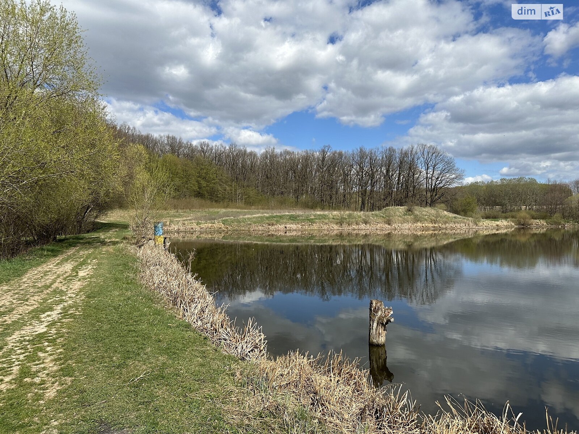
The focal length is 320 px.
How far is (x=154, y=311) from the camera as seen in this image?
7.74 metres

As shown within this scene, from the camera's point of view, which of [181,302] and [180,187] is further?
[180,187]

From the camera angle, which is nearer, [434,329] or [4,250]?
[434,329]

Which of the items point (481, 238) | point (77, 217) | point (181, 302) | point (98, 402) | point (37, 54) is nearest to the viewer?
point (98, 402)

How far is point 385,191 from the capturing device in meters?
65.8

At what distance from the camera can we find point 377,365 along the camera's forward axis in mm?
7344

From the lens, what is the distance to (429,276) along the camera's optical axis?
17094mm

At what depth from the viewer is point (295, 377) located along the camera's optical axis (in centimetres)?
473

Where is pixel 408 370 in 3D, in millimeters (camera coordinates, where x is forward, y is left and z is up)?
(7086, -2621, -3405)

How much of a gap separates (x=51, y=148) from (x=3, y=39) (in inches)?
188

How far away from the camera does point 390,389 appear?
6371mm

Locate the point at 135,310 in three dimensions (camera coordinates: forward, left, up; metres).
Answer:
(7.67, 3.69, -2.24)

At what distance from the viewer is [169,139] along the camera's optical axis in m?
76.5

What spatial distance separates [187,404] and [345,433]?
1.99 metres

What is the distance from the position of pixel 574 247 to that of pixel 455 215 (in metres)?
24.4

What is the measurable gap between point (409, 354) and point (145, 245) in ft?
44.2

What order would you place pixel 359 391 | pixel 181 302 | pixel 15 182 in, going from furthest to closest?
pixel 15 182 → pixel 181 302 → pixel 359 391

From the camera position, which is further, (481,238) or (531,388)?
(481,238)

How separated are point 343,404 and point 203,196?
57.0 m

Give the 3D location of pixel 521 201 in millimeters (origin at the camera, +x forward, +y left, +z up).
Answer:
(68562, -49590, 3368)

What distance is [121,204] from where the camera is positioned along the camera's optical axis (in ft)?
101

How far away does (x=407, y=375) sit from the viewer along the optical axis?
6914 millimetres

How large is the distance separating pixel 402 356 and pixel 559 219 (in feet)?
227
